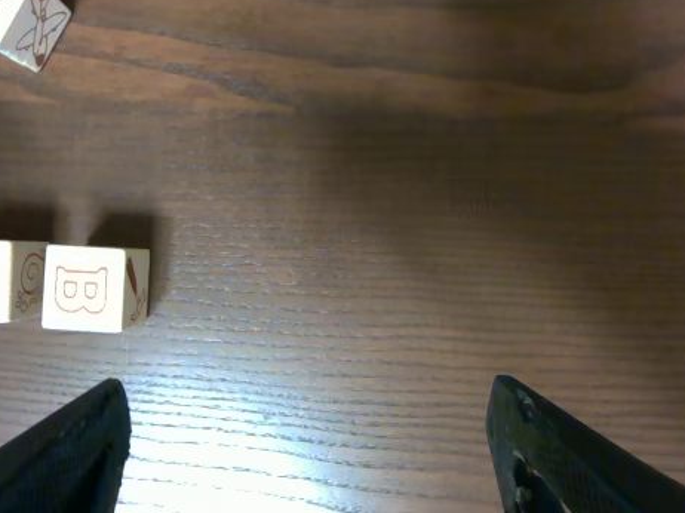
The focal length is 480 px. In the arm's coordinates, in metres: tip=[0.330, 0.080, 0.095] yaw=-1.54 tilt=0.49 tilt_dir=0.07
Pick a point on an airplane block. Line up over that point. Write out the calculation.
Airplane block: pixel (9, 11)
Where the gripper would land: (305, 344)
Gap right in the picture ≈ -0.109 m
Gap up in the picture ≈ 0.125 m
Picture right, in the arm's axes = (cos(yaw), sin(yaw)) = (cos(-1.54), sin(-1.54)) = (0.031, -1.000)
Picture up, in the arm's axes = (-sin(yaw), cos(yaw)) = (1.000, 0.031)
Move = gap right × picture right + gap up × picture up = -0.109 × (0.031, -1.000) + 0.125 × (1.000, 0.031) = (0.122, 0.113) m
New position = tip + move = (0.330, 0.080) + (0.122, 0.113) = (0.452, 0.193) m
Distance to move = √(0.122² + 0.113²) = 0.166 m
Lined up already (within 0.02 m)? 0.166 ≥ 0.02, so no
